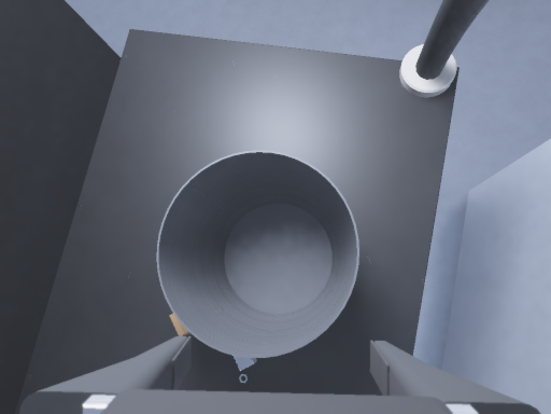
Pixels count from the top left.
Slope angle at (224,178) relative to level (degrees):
87
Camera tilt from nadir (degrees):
13
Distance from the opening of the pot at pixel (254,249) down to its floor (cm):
19.0
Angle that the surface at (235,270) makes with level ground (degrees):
0
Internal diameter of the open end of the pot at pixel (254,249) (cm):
24.1
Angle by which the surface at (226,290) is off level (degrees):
69
